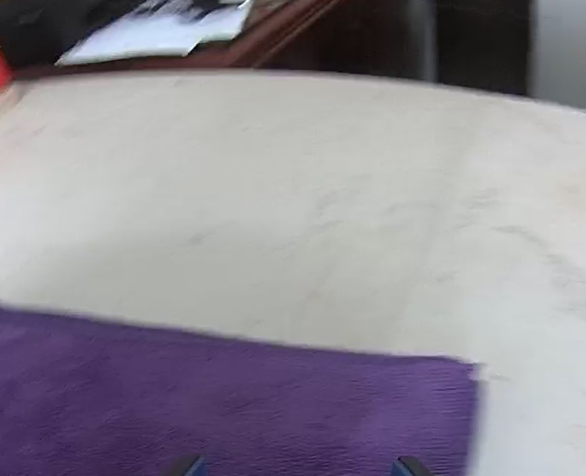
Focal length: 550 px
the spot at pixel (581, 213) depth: 32 cm
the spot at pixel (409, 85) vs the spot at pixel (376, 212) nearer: The spot at pixel (376, 212)
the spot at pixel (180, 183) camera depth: 41 cm
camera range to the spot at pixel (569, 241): 30 cm
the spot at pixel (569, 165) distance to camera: 36 cm
